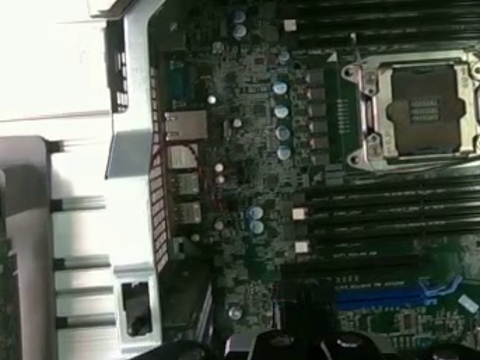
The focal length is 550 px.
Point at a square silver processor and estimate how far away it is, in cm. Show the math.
Location: (426, 98)
Opposite edges: (420, 52), (427, 166)
Apparent size = sqrt((427 - 420)**2 + (166 - 52)**2) = 114 px
Real size ~ 7.4 cm
Depth = focal length * real size / apparent size = 550 * 7.4 / 114 = 35.7 cm
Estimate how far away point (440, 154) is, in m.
0.352
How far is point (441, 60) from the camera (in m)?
0.354
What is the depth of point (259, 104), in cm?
35.4
